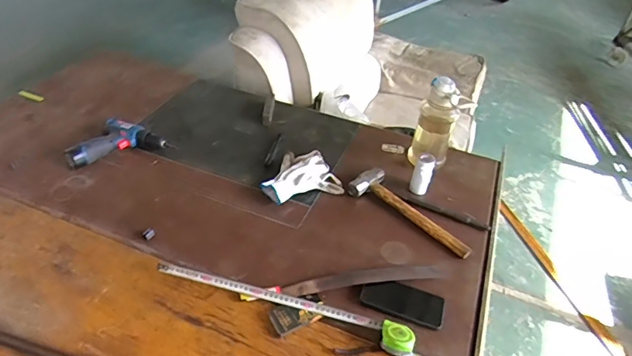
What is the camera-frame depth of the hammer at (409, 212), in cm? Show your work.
Edges: (349, 182), (471, 251)
Actual span across the line of sight ≈ 32.7 cm
Apparent span = √((471 − 349)² + (251 − 182)²) = 140 px
Focal length ≈ 460 px
Depth = focal length × actual span ÷ apparent span = 460 × 32.7 ÷ 140 = 107.4 cm
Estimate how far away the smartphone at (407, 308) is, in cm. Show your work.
Edges: (362, 287), (443, 315)
Actual span across the line of sight ≈ 16.5 cm
Apparent span = √((443 − 362)² + (315 − 287)²) = 86 px
Depth = focal length × actual span ÷ apparent span = 460 × 16.5 ÷ 86 = 88.3 cm
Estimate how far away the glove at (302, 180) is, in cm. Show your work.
Edges: (261, 189), (337, 177)
Actual span across the line of sight ≈ 18.9 cm
Apparent span = √((337 − 261)² + (189 − 177)²) = 77 px
Depth = focal length × actual span ÷ apparent span = 460 × 18.9 ÷ 77 = 112.9 cm
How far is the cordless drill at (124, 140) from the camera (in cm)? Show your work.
Edges: (66, 160), (164, 138)
Actual span across the line of sight ≈ 25.8 cm
Apparent span = √((164 − 66)² + (160 − 138)²) = 100 px
Depth = focal length × actual span ÷ apparent span = 460 × 25.8 ÷ 100 = 118.7 cm
